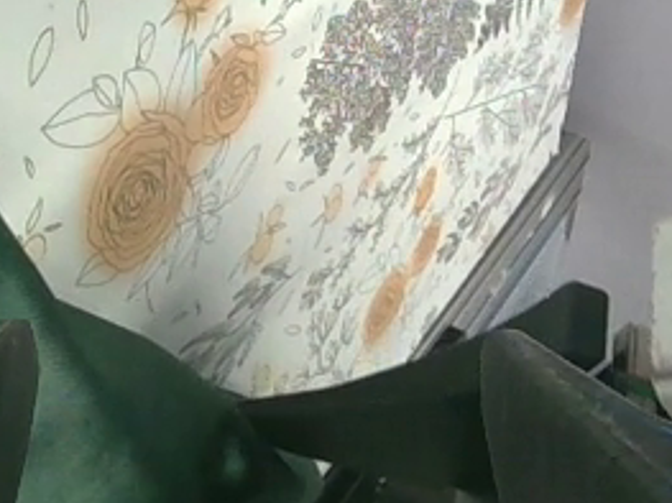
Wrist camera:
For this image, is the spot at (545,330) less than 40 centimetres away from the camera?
yes

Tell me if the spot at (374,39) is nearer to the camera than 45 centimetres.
yes

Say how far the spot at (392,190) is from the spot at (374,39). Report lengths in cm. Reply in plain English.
Roughly 8.4 centimetres.

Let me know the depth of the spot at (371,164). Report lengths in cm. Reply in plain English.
38.0 centimetres from the camera.

